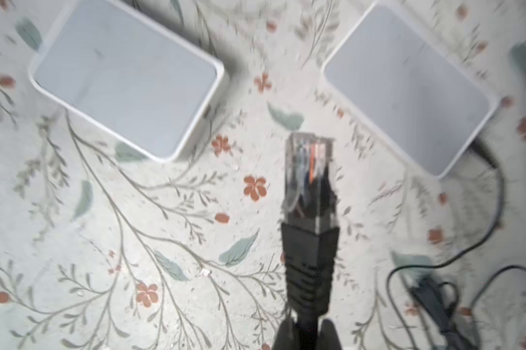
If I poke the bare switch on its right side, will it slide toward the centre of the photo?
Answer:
No.
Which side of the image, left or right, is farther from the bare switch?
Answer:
Right.
